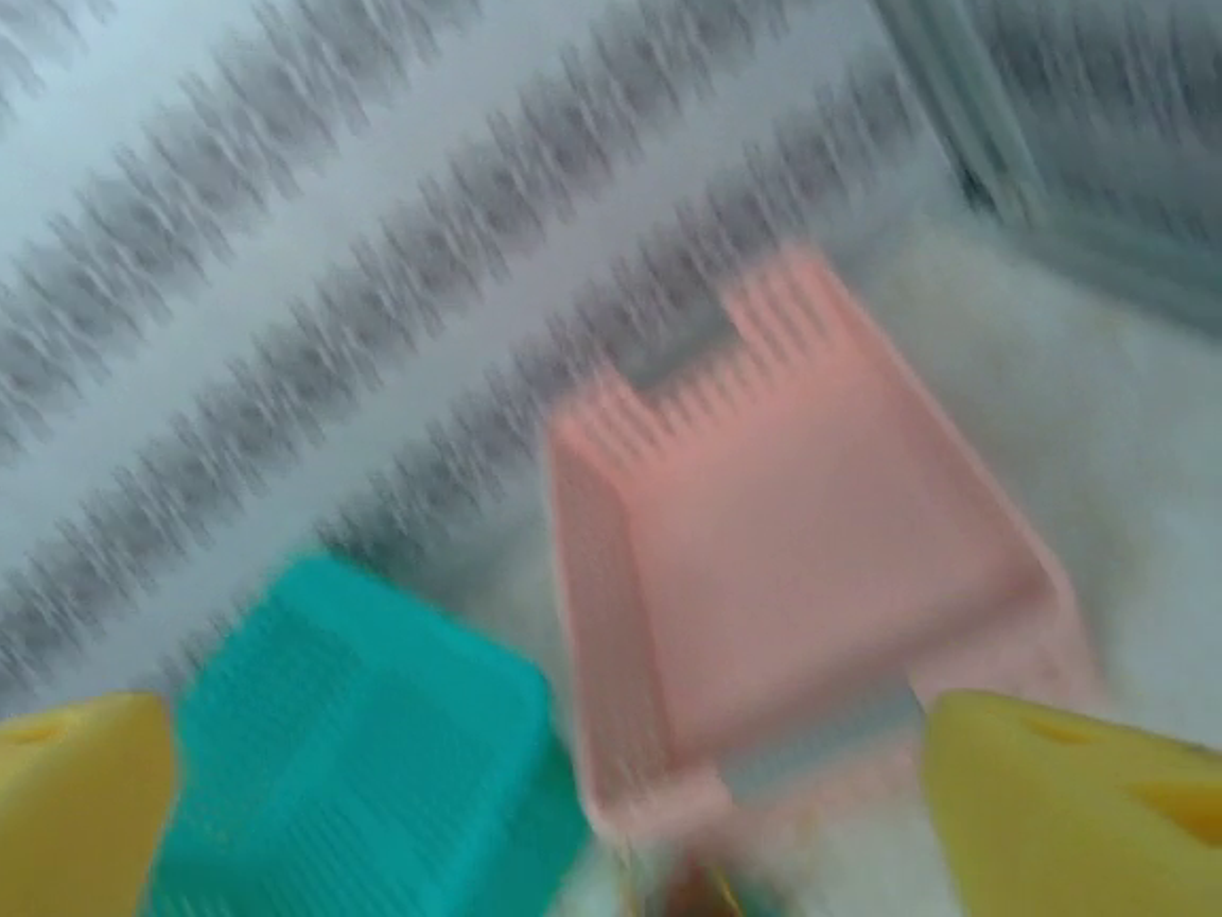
Turning the picture 90 degrees anticlockwise into portrait, which half would hold the teal basket at (380, 769), the top or bottom?
Answer: Bottom.
If you stood in front of the camera facing into its lens, which hand would be on the side of the teal basket at (380, 769): left or right?
Answer: Right.
